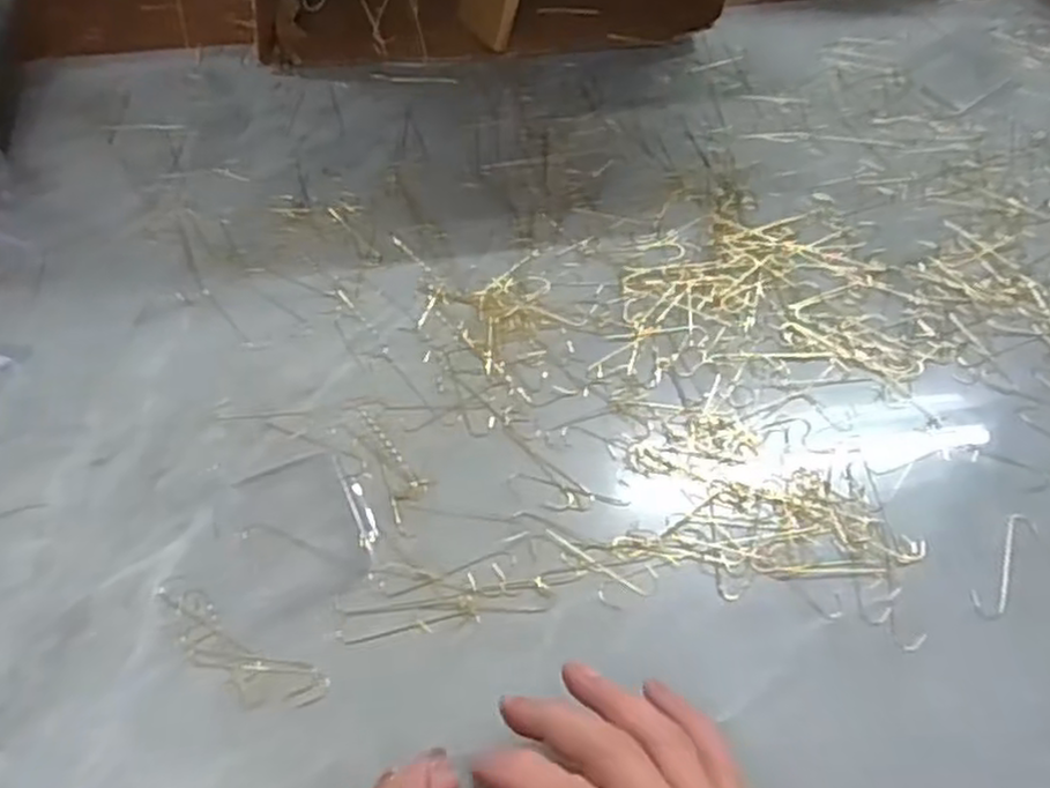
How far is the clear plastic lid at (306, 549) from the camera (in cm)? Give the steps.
Opposite edges: (296, 458), (295, 616)
Actual size ≈ 7.5 cm
Size in the image = √((296 − 295)² + (616 − 458)²) = 158 px
Focal length ≈ 840 px
Depth = focal length × actual size / size in the image = 840 × 7.5 / 158 = 39.9 cm
